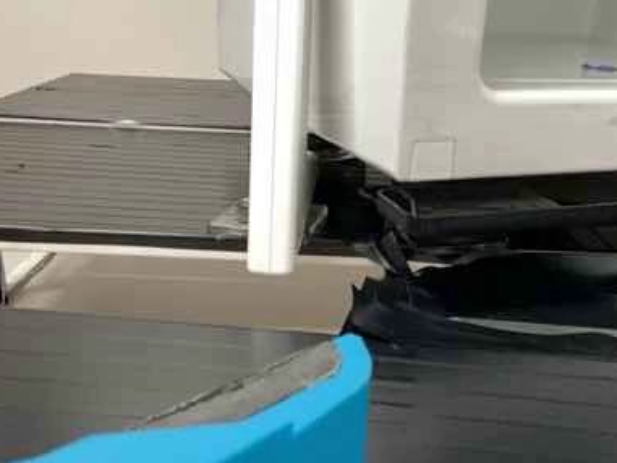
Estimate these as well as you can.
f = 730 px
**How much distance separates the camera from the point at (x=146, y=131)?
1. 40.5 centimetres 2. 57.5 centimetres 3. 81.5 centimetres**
2

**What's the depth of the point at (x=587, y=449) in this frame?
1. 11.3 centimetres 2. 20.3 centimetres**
2

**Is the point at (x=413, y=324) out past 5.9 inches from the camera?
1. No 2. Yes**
2

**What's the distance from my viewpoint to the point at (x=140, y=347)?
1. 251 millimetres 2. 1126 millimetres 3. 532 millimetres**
1

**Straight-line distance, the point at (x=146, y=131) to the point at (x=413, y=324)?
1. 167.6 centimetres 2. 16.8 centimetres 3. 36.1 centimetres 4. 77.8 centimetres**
3

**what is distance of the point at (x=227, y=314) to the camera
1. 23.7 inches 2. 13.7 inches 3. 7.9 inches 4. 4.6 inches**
2

